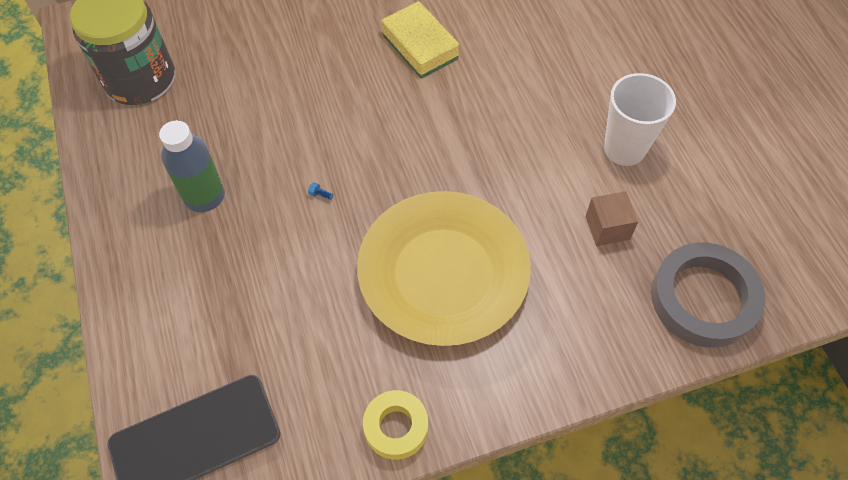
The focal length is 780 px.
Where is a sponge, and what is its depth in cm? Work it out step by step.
Location: (420, 39)
Opposite edges: (396, 12), (444, 66)
Apparent size = √((444 − 396)² + (66 − 12)²) = 72 px
Physical size ≈ 9.5 cm
Distance = focal length × physical size / apparent size = 780 × 9.5 / 72 = 102.9 cm
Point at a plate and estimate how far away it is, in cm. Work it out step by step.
Location: (443, 268)
Opposite edges: (357, 268), (530, 268)
Apparent size = 530 − 357 = 173 px
Physical size ≈ 18.2 cm
Distance = focal length × physical size / apparent size = 780 × 18.2 / 173 = 82.1 cm
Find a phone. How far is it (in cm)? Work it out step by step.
Location: (197, 435)
Opposite edges: (115, 473), (270, 406)
Apparent size = √((270 − 115)² + (473 − 406)²) = 169 px
Physical size ≈ 15.4 cm
Distance = focal length × physical size / apparent size = 780 × 15.4 / 169 = 71.1 cm
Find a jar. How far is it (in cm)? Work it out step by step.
Location: (123, 48)
Opposite edges: (88, 61), (159, 31)
Apparent size = √((159 − 88)² + (61 − 31)²) = 77 px
Physical size ≈ 8.7 cm
Distance = focal length × physical size / apparent size = 780 × 8.7 / 77 = 88.1 cm
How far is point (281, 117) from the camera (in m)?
0.951
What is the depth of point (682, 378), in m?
0.785
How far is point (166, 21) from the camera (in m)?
1.030
